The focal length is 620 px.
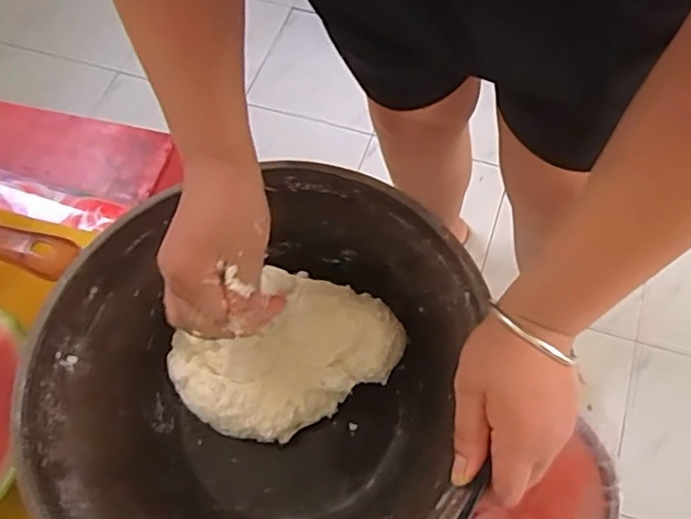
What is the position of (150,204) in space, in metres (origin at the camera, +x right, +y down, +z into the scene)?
(-0.145, -0.041, 0.484)

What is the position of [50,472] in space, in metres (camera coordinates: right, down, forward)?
(-0.188, 0.137, 0.417)

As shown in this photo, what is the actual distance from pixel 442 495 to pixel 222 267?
0.662ft

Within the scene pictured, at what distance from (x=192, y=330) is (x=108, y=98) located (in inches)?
44.39

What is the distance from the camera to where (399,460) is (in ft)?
1.539

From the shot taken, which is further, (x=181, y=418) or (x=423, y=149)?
(x=423, y=149)

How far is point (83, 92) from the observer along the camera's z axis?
4.621ft

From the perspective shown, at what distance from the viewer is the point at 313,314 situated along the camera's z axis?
0.482 m

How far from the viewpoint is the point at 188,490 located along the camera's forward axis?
48.8 centimetres

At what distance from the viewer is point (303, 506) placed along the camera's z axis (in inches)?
18.63

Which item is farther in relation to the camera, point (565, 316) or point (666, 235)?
point (565, 316)

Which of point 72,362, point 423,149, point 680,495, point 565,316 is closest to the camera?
point 565,316

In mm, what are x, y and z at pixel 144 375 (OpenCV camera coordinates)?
(-160, 94, 516)

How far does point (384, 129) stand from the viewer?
29.93 inches

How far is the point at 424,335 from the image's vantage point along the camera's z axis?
500 millimetres

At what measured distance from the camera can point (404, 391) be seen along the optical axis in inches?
19.76

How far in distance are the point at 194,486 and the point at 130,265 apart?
179 millimetres

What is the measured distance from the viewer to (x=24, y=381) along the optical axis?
1.404 feet

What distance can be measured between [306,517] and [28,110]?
0.838 m

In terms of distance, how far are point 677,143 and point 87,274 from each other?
40.1 cm

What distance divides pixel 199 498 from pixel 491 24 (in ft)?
1.536

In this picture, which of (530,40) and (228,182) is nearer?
(228,182)

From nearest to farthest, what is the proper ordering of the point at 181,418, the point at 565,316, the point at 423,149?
the point at 565,316 → the point at 181,418 → the point at 423,149
